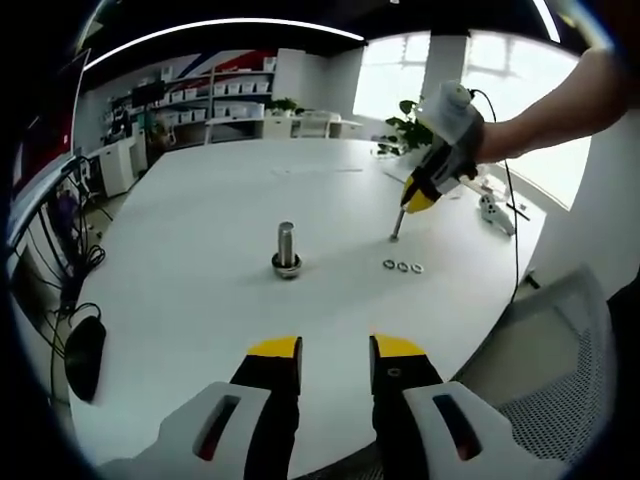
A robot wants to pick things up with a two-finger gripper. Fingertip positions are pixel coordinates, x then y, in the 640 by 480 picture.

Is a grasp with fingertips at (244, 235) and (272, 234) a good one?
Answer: No

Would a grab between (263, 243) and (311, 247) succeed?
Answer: Yes

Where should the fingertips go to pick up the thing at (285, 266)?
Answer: [[270, 249], [302, 249]]

